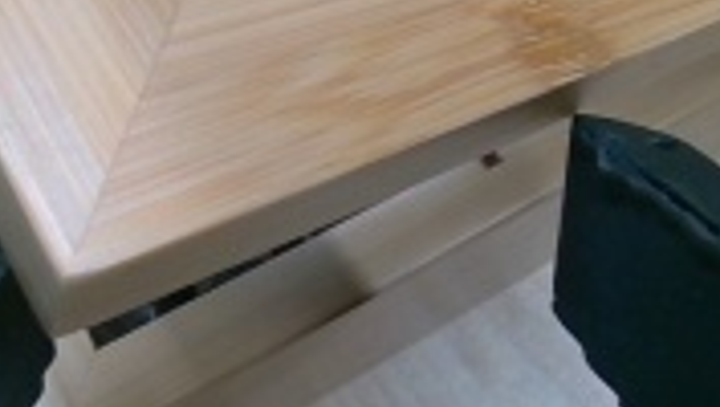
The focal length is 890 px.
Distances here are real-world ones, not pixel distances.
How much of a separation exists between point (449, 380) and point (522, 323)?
23mm

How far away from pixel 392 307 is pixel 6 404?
0.253 feet

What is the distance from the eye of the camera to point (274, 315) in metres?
0.127

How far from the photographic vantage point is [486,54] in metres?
0.089

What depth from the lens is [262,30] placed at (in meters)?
0.082

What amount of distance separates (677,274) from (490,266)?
0.305 ft

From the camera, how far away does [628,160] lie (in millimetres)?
90

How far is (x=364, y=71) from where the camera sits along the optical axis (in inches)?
3.27

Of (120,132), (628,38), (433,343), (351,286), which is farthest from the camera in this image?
(433,343)

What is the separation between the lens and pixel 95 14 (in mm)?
77

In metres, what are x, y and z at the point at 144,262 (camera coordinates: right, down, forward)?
(-0.017, 0.005, 0.069)

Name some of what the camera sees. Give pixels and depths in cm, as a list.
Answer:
- raised lid (347,63): 8.3 cm

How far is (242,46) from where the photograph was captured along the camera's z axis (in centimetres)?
8.0

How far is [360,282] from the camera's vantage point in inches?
4.87

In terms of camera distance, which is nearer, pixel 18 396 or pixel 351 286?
pixel 18 396

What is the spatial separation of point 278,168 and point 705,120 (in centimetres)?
14.1

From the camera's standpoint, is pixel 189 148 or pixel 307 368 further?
pixel 307 368

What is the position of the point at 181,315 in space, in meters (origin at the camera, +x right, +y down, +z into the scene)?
(-0.025, 0.016, 0.123)
